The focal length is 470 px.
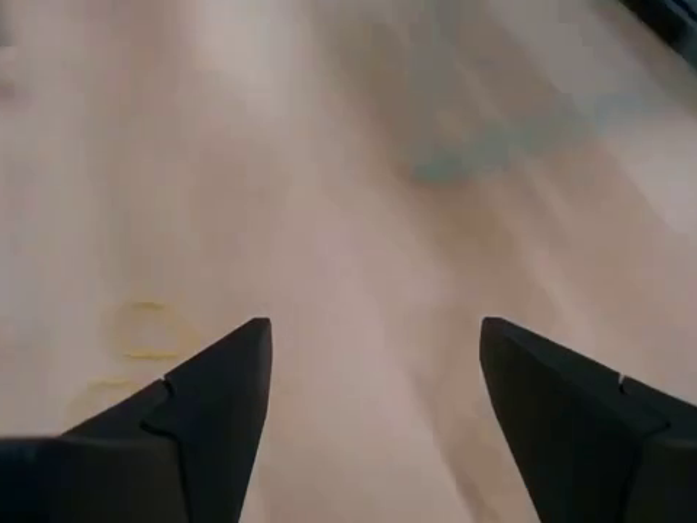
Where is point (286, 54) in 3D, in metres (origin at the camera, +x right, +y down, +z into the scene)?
(-0.048, -0.161, 0.363)

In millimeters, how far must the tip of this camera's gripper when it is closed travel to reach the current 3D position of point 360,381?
154

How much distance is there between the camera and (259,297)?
0.915ft

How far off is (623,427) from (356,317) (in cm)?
21.1

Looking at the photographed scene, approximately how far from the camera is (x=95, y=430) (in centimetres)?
5.7

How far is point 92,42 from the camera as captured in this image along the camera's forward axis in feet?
1.239

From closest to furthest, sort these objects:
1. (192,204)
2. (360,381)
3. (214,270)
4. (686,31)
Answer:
(360,381) < (214,270) < (192,204) < (686,31)

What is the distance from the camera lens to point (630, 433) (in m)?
0.062

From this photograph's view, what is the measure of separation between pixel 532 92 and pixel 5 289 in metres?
0.375

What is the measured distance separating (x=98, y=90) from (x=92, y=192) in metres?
0.095

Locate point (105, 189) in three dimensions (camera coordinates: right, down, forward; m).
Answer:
(-0.165, -0.049, 0.315)

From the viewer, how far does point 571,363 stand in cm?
8.2

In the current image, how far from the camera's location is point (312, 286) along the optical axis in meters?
0.280

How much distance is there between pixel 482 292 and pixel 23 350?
0.270 metres

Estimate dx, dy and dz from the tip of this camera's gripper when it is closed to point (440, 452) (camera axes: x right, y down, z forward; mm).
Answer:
(39, 79, 130)

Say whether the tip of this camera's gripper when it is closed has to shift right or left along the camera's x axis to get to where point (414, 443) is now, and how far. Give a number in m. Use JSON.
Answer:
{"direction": "right", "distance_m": 0.026}

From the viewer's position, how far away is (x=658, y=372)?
25.3 centimetres

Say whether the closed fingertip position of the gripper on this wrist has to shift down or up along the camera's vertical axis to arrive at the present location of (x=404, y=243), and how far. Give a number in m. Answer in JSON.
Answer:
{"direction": "up", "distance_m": 0.029}

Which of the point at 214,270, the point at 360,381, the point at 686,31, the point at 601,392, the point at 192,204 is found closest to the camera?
the point at 601,392

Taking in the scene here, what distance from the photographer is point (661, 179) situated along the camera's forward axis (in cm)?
30.3

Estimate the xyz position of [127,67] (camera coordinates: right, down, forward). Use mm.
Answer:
(-174, -153, 364)

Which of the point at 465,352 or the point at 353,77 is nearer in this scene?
the point at 465,352

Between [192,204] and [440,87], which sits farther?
[440,87]

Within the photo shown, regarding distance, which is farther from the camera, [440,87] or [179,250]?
[440,87]

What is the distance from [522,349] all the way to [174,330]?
0.228 meters

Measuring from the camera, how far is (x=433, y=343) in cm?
26.4

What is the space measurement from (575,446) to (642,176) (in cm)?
29.0
